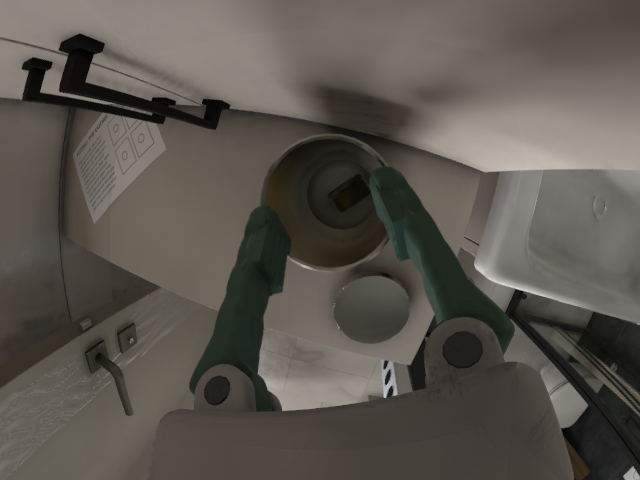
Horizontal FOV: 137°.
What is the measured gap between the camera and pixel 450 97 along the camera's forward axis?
0.103m

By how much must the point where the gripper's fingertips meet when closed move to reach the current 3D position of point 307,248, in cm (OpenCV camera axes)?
(-1.3, 2.0, 4.9)

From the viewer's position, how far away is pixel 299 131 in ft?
0.889

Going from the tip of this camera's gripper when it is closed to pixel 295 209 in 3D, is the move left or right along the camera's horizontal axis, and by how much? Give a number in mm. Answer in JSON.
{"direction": "left", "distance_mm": 25}

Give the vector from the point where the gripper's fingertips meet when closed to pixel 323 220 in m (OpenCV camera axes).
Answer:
(0.000, -0.007, 0.150)

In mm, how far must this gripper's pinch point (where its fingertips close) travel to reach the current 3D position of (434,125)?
98

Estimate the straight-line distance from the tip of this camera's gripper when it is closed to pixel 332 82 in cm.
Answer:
7.4

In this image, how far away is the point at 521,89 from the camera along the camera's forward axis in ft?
0.220

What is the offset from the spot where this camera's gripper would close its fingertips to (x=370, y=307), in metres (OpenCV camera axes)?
(0.051, 0.088, 0.149)

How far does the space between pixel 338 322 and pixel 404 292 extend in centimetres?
8.1

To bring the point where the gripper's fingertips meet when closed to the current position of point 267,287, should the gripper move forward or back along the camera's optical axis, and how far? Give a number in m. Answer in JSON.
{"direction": "back", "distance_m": 0.022}

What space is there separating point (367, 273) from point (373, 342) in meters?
0.085

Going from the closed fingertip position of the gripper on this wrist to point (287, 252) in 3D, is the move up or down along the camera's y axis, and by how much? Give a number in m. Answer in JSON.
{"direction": "down", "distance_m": 0.021}

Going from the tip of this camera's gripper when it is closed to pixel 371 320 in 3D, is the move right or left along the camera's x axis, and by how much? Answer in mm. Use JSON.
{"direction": "right", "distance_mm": 54}

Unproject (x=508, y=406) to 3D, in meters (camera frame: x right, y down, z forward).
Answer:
(0.029, 0.026, 0.029)

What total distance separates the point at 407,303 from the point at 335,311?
0.264 feet

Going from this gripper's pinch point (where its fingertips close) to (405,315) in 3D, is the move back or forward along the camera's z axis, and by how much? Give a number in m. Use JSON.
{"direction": "forward", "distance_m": 0.146}

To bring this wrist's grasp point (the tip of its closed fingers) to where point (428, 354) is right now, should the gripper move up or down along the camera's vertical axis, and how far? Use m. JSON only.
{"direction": "down", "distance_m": 0.040}

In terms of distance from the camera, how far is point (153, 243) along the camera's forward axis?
327 millimetres

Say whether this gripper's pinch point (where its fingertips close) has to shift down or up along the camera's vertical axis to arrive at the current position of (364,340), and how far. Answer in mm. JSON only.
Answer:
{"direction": "down", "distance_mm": 131}
